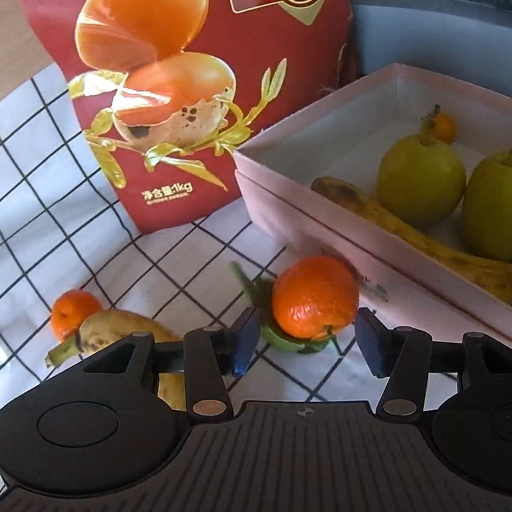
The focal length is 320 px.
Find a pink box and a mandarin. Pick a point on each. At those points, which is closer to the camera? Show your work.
Pink box: pixel (340, 137), depth: about 25.6 cm
Mandarin: pixel (316, 293), depth: about 14.8 cm
Depths: 14.8 < 25.6
Closer: mandarin
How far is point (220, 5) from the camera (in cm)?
16.0
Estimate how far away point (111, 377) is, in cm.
6.4
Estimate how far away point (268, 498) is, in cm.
3.8
